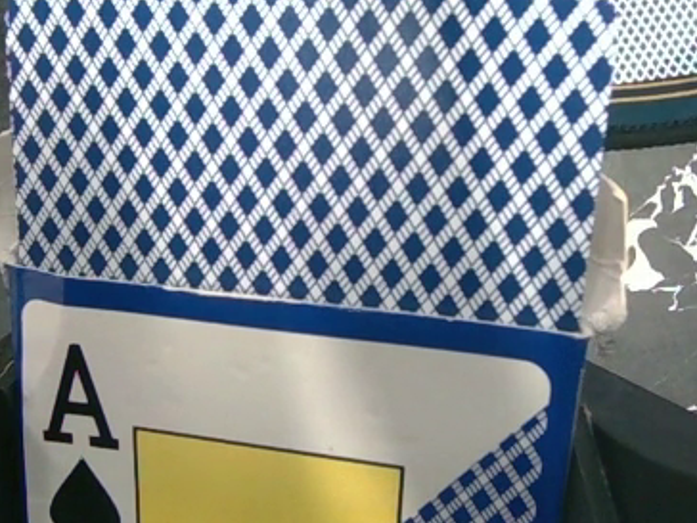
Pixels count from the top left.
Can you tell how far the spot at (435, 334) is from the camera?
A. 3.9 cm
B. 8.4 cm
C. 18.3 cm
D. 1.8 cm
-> B.
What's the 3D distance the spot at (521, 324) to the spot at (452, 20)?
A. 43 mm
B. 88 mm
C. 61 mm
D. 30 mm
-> D.
